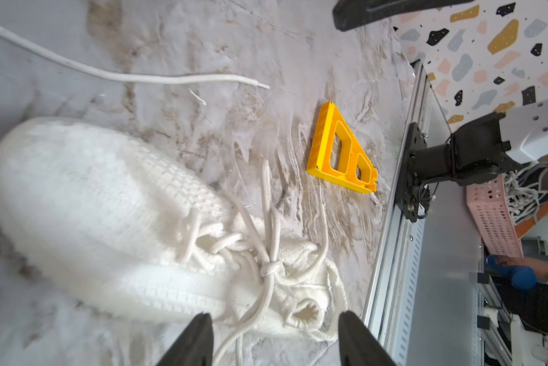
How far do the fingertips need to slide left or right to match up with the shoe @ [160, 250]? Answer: left by 6.6 cm
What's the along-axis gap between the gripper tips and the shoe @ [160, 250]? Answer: 4.5 cm
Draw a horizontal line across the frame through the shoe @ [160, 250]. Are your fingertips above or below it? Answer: below
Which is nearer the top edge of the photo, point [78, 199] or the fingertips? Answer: point [78, 199]
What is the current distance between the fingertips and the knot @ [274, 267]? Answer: 4.9 cm
